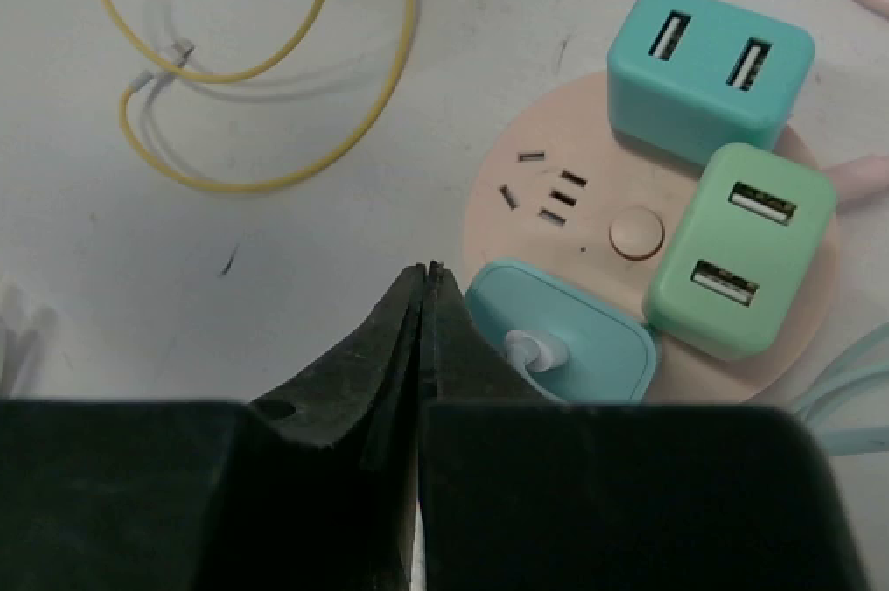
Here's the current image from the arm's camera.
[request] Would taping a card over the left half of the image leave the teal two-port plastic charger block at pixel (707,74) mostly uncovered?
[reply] yes
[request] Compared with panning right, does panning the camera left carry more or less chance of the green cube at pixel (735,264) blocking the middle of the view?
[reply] less
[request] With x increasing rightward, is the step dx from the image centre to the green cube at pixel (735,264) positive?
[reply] yes
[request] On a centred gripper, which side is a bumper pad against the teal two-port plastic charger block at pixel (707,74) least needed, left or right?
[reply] left
